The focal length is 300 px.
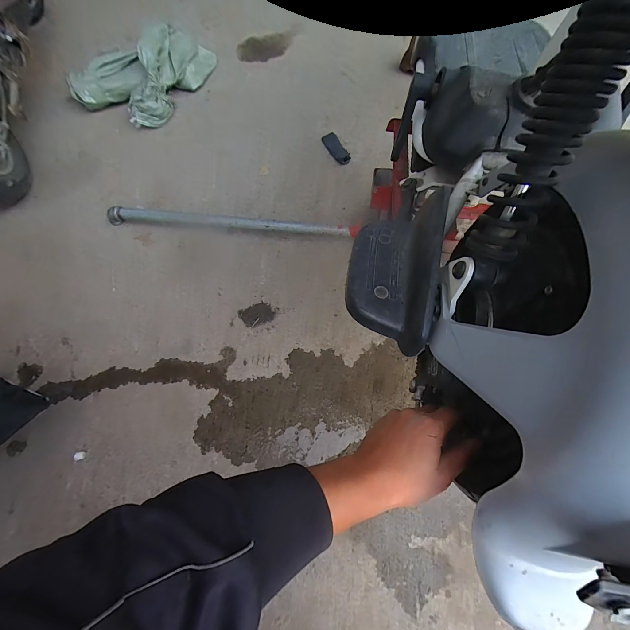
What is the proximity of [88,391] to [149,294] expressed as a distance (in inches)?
10.10

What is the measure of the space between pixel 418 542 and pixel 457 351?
1.468 feet

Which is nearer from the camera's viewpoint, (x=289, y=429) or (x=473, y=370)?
(x=473, y=370)

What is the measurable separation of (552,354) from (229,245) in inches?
30.03

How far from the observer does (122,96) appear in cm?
109.9

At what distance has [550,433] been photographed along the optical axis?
0.20 m

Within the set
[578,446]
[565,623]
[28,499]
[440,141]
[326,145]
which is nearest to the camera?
[578,446]

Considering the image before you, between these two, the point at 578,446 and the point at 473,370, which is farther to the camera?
the point at 473,370

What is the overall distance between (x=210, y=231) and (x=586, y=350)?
830mm

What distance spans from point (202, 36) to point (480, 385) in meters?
1.72

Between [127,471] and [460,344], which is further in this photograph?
[127,471]

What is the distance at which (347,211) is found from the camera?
2.816 feet

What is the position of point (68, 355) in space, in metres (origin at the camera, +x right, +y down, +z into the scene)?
(-0.577, 0.095, 0.704)

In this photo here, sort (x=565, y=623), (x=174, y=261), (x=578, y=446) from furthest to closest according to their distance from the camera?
(x=174, y=261)
(x=565, y=623)
(x=578, y=446)

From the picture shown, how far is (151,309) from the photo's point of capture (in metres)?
0.75

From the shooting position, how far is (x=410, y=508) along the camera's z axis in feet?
1.80

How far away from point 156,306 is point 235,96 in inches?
35.59

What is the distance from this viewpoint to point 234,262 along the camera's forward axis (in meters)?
0.80

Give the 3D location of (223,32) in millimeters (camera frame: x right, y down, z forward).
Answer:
(-393, -1220, 1298)

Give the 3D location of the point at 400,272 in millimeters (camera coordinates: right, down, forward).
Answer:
(102, -51, 359)

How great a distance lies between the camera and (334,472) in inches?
10.72

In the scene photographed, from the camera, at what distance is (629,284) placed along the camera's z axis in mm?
178

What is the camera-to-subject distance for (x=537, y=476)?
0.20m
